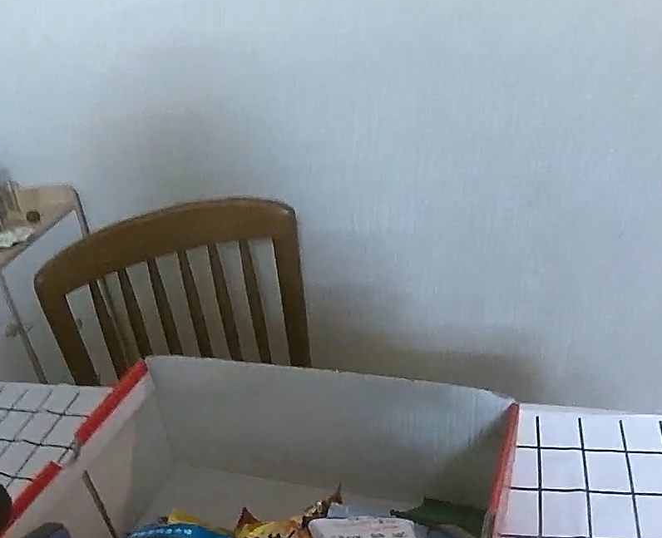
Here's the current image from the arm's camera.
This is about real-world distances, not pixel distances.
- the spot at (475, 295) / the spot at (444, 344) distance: 13 centimeters.
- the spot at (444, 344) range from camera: 128 centimeters.
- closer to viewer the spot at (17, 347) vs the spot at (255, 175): The spot at (17, 347).
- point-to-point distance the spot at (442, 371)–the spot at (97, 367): 71 centimeters.
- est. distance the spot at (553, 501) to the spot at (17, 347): 93 centimeters.
